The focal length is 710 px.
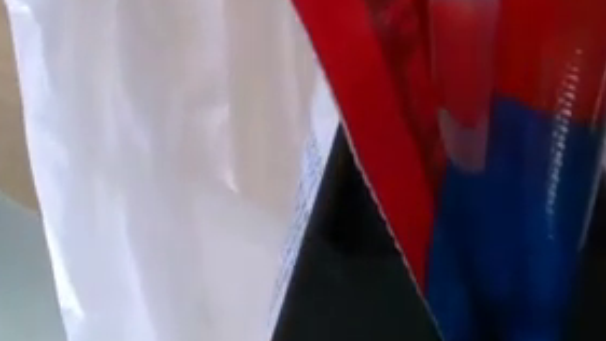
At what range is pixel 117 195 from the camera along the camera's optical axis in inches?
6.91

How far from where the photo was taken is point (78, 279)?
0.172m

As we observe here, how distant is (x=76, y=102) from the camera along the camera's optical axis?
169 millimetres

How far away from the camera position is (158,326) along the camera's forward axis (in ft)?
0.590

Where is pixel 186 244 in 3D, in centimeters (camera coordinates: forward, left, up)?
(18.6, 2.9, -1.8)

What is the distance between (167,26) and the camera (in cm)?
18.6

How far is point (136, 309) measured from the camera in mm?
178

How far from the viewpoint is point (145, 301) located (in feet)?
0.587

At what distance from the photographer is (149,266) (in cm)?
18.0

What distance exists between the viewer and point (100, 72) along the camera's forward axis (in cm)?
17.2
